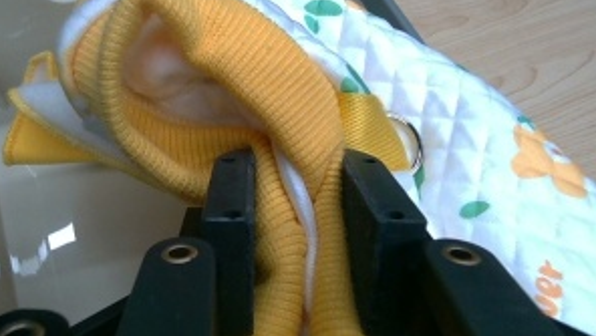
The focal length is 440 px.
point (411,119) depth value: 15.0 cm
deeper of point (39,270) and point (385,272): point (39,270)
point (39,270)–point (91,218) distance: 3.1 cm
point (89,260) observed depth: 18.9 cm
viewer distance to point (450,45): 32.5 cm
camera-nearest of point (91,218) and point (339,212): point (339,212)
